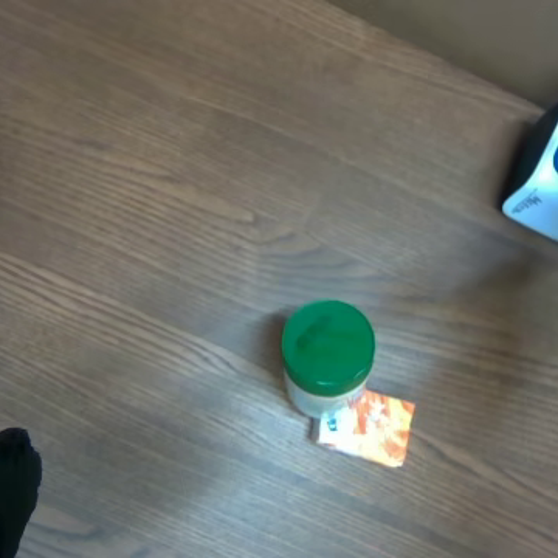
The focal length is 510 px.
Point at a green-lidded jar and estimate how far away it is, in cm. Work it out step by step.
Pixel: (329, 335)
Endpoints: (328, 301), (328, 411)
Size in the image = 411 - 301 = 110 px
Actual size ≈ 8.2 cm
Distance from the camera = focal length · actual size / size in the image = 510 · 8.2 / 110 = 38.0 cm
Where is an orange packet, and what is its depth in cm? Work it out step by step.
Pixel: (363, 431)
Endpoints: (328, 414), (408, 437)
Size in the image = √((408 - 328)² + (437 - 414)²) = 83 px
Actual size ≈ 6.9 cm
Distance from the camera = focal length · actual size / size in the image = 510 · 6.9 / 83 = 42.4 cm
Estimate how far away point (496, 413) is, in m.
0.455
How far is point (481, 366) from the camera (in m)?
0.463
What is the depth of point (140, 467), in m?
0.395
